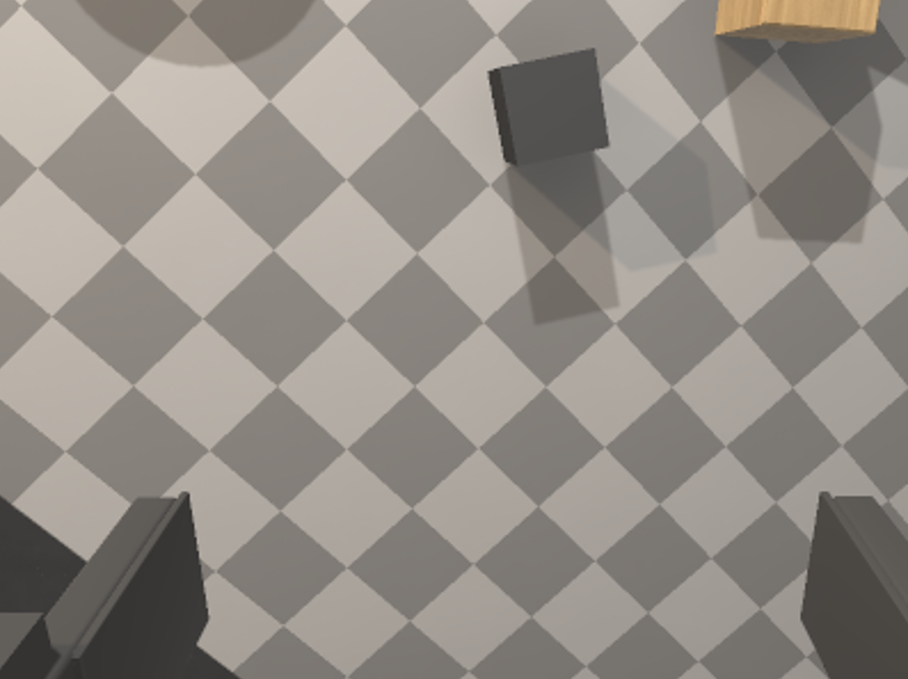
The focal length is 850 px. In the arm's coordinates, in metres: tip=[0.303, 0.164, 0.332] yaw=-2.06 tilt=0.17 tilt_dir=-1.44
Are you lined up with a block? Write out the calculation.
Block: pixel (550, 108)
Spot straight below the gripper: (409, 216)
Error right in the image ≈ 0.060 m
Error up in the image ≈ 0.049 m
Image right, in the arm's axes = (cos(yaw), sin(yaw)) = (cos(-2.06), sin(-2.06)) = (-0.470, -0.883)
Image up, in the arm's axes = (-sin(yaw), cos(yaw)) = (0.883, -0.470)
Move = error right × image right + error up × image up = 0.060 × (-0.470, -0.883) + 0.049 × (0.883, -0.470) = (0.015, -0.076) m
New position = tip + move = (0.303, 0.164) + (0.015, -0.076) = (0.318, 0.088) m
Length of the move = √(0.015² + (-0.076)²) = 0.077 m
Lined up (within 0.02 m)? 0.077 ≥ 0.02, so no
